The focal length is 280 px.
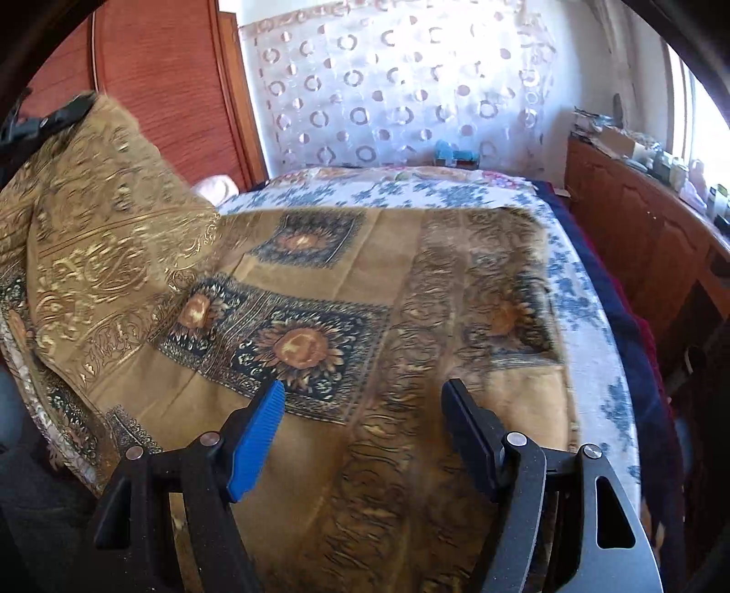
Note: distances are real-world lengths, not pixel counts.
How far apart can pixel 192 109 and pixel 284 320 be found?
4.462 feet

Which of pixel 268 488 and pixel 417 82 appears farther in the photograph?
pixel 417 82

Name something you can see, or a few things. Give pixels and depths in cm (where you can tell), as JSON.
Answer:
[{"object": "blue-flowered sheet", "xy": [589, 319], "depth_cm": 16.2}, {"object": "wooden headboard", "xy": [160, 91]}]

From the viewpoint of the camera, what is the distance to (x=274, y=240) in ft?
0.86

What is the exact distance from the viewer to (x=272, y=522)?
0.09m

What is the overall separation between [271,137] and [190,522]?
2.64 m

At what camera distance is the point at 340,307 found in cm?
18.2

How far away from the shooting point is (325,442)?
0.12 meters

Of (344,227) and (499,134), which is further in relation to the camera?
(499,134)

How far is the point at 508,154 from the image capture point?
166.7 cm

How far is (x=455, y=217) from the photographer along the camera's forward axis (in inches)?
9.56

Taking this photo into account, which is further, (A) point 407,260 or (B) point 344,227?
(B) point 344,227

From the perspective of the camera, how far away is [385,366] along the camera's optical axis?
14.6 centimetres

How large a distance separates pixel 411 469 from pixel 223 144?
1.55 metres

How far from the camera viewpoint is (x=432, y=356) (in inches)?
5.75

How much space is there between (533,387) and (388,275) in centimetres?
12.2

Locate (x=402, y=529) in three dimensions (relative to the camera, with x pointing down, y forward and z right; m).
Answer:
(0.083, 0.088, 0.015)

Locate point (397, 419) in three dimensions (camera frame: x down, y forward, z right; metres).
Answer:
(0.047, 0.123, 0.015)
